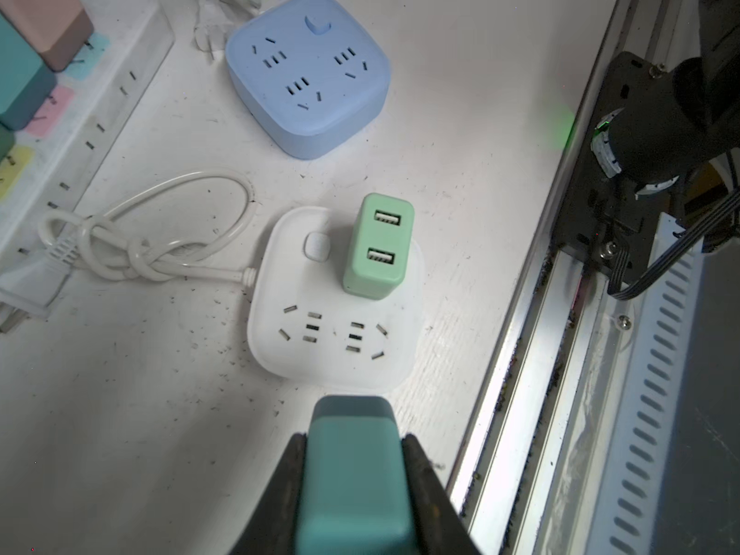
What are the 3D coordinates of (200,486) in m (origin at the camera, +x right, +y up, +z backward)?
(-0.098, -0.112, -0.175)

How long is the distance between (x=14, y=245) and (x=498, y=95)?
13.87 inches

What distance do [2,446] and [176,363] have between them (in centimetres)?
9.6

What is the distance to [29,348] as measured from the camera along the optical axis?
6.83 inches

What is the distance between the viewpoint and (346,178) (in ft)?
0.76

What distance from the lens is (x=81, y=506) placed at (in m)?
0.16

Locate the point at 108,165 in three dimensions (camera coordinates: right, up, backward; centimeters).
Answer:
(-18.1, 7.2, -20.3)

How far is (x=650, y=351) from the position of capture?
9.50 inches

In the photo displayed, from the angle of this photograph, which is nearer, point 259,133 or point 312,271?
point 312,271

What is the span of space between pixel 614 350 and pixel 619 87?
21.3 centimetres

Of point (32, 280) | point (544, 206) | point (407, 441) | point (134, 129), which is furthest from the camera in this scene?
point (544, 206)

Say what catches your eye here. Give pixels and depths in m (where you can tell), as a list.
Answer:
- white table (126, 433): 0.174 m
- white socket box (331, 366): 0.173 m
- blue-green plug (354, 479): 0.073 m
- light green plug (378, 246): 0.144 m
- rail (530, 385): 0.224 m
- cord (139, 255)

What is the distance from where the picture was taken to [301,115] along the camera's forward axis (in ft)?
0.66

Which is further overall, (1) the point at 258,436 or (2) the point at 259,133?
(2) the point at 259,133

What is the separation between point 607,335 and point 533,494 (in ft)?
0.38

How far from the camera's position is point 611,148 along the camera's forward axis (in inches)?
9.77

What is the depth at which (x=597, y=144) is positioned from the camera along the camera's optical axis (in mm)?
256

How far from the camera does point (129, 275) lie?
0.601ft
